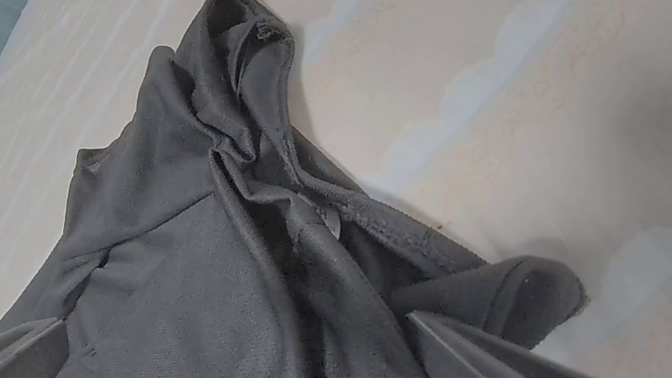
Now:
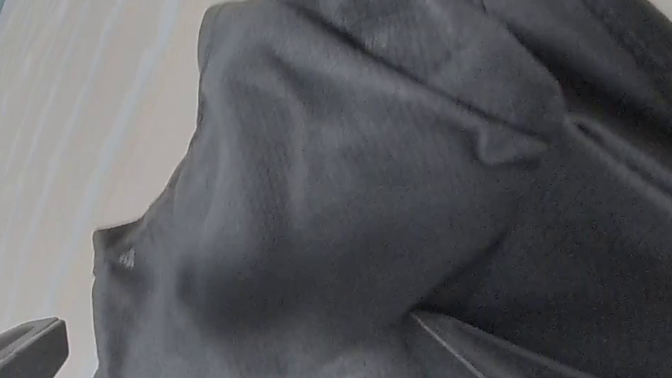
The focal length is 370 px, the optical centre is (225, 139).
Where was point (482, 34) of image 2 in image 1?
[224, 104]
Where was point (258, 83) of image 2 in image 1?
[151, 100]
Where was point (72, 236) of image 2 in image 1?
[70, 155]
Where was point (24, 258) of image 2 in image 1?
[34, 165]
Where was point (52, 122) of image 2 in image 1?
[73, 75]
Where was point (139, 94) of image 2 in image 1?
[124, 78]
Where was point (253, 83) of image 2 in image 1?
[150, 99]
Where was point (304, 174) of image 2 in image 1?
[160, 142]
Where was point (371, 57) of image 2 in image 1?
[190, 101]
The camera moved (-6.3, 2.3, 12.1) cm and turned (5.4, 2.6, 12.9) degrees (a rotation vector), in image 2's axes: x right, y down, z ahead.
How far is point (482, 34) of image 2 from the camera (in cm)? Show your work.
In image 1: (224, 104)
Lens distortion: too large to triangulate
Estimated depth ≈ 6.5 cm
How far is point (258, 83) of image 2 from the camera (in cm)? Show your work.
In image 1: (151, 100)
Lens distortion: small
Corrected for the turn = (151, 100) rotated by (-5.4, -2.6, -12.9) degrees = (131, 154)
Parallax in x = 131 - 258 = -127 px
Pixels from centre = 131 - 225 = -94 px
Depth = (focal length × move right - pixels from centre × move ahead) / parallax = (370 × (-6.3) - (-94) × 12.1) / (-127) = (-2331 - (-1137.4)) / (-127) = -1193.6 / (-127) = 9.4 cm
